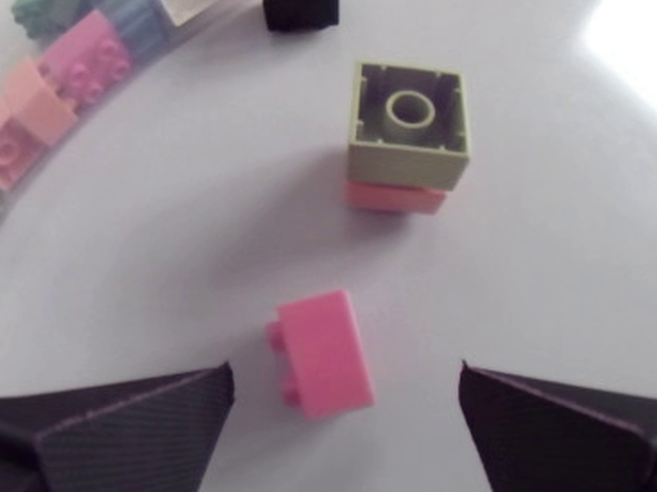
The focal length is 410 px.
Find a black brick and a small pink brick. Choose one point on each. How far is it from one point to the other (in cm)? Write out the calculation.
Black brick: at (303, 0), depth ~ 14.0 cm
Small pink brick: at (324, 351), depth ~ 10.3 cm
Gap across the image ~ 13.2 cm
Depth gap = 14.0 - 10.3 = 3.7 cm
Distance = sqrt(gap across the image**2 + depth gap**2) = sqrt(13.2**2 + 3.7**2) = 13.7 cm
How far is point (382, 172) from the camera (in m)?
0.11
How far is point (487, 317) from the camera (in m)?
0.14
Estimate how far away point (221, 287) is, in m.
0.14
